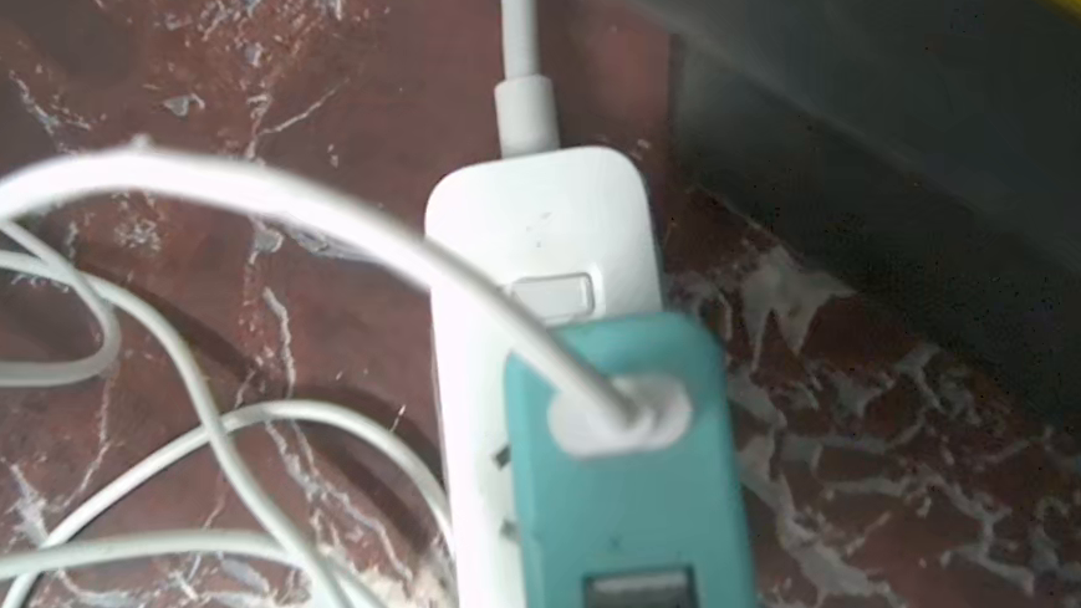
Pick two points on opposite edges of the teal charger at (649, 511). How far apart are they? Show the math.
Physical size ≈ 2.5 cm
Opposite edges: (514, 529), (741, 500)
Size in pixels = sqrt((741 - 514)^2 + (529 - 500)^2) = 229 px
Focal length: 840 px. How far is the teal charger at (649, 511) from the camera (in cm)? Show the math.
Depth = focal length * physical size / size in pixels = 840 * 2.5 / 229 = 9.2 cm
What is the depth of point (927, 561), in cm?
15.3
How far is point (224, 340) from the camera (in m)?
0.181
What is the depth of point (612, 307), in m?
0.145
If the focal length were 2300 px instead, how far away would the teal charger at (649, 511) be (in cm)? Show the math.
Depth = focal length * physical size / size in pixels = 2300 * 2.5 / 229 = 25.1 cm
